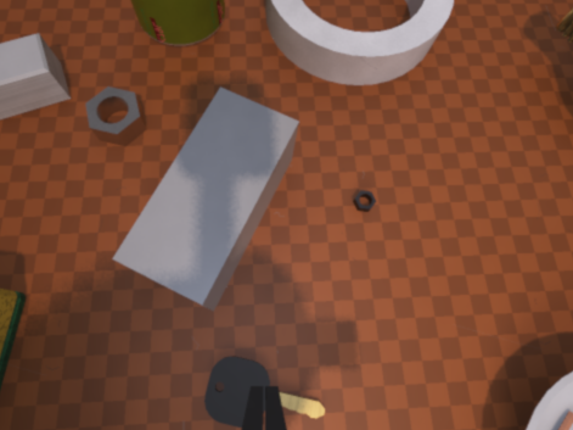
depth to the surface at [464, 55]: 234 millimetres
depth to the surface at [45, 363]: 165 millimetres
depth to the nut at [368, 196]: 198 millimetres
depth to the block at [212, 199]: 153 millimetres
